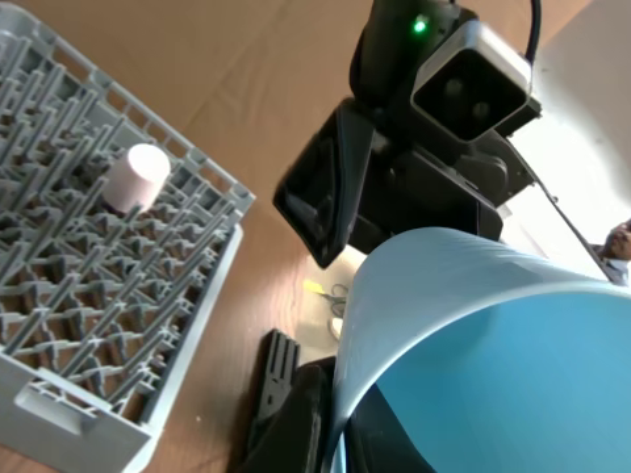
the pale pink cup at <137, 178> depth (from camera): 22 inches.
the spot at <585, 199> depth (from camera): 137 inches.
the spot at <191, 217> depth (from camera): 30 inches.
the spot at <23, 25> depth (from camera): 26 inches.
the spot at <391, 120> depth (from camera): 9 inches.
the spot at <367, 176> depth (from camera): 9 inches.
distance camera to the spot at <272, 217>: 40 inches.
